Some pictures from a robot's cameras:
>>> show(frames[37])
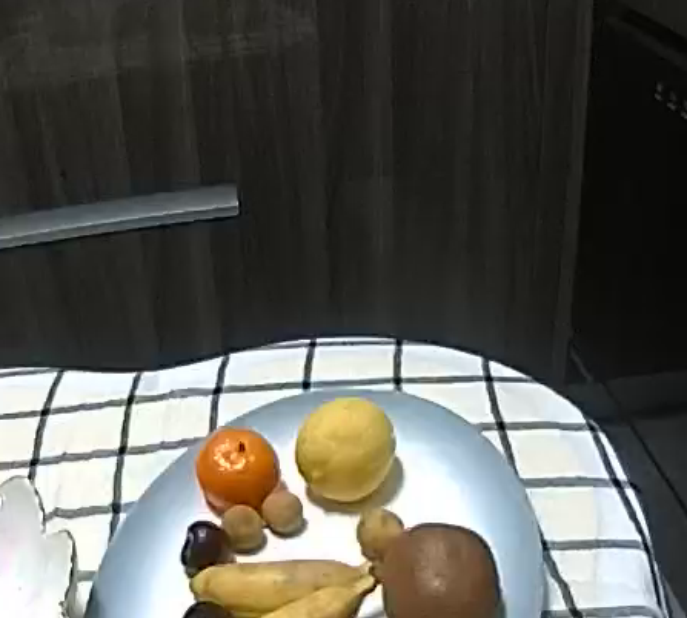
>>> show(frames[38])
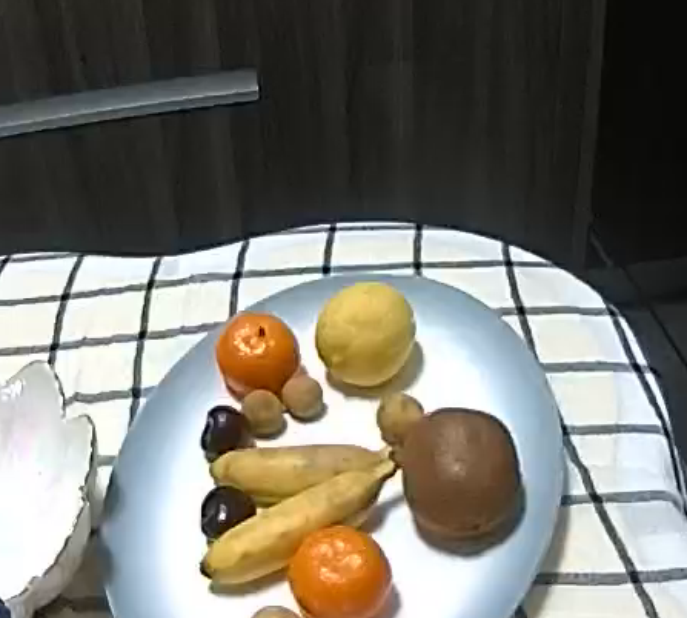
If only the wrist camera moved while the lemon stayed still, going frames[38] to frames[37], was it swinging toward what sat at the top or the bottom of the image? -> the top
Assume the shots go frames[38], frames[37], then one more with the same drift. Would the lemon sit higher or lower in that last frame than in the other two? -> lower
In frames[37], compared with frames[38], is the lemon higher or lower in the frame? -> lower
